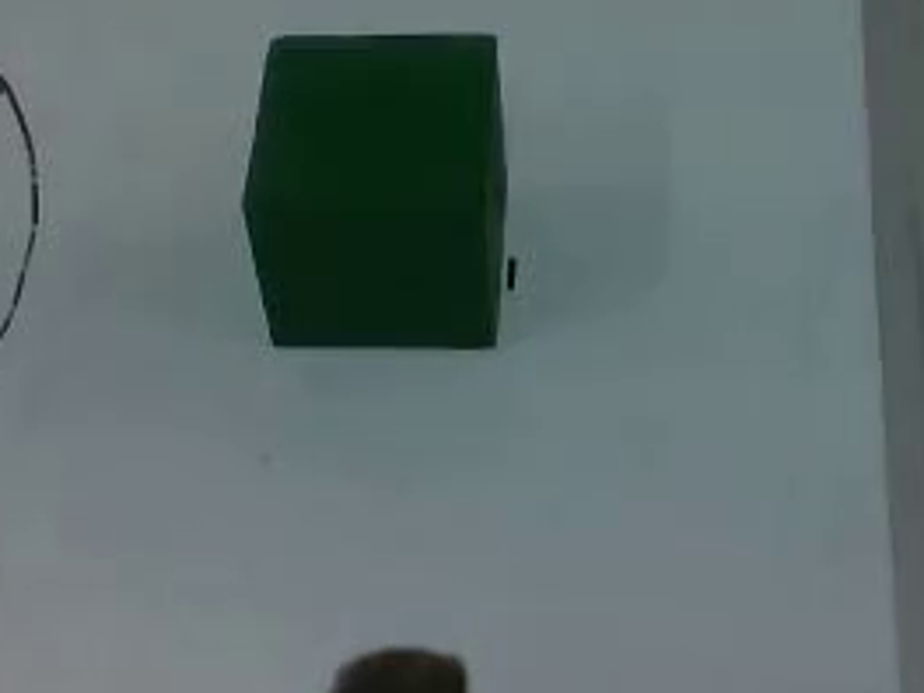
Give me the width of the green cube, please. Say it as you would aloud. Five centimetres.
